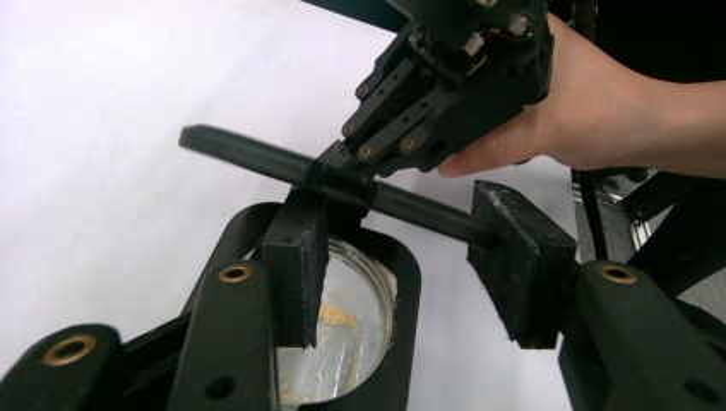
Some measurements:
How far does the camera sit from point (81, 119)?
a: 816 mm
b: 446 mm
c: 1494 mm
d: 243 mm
d: 243 mm

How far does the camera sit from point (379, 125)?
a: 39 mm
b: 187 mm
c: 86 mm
b: 187 mm

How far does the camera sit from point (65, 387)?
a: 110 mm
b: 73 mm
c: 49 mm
c: 49 mm

